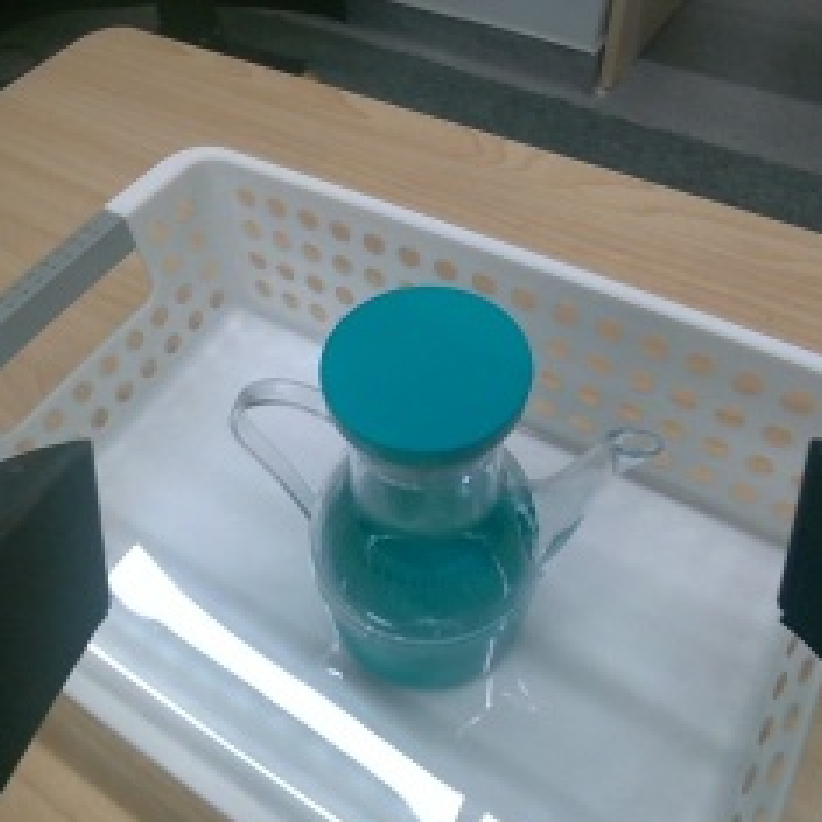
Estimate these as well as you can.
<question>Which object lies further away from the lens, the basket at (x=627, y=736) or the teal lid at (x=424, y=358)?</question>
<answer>The basket</answer>
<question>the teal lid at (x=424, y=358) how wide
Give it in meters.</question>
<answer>Around 0.043 m</answer>
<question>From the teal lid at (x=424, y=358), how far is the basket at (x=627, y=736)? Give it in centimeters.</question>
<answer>Around 13.7 cm</answer>
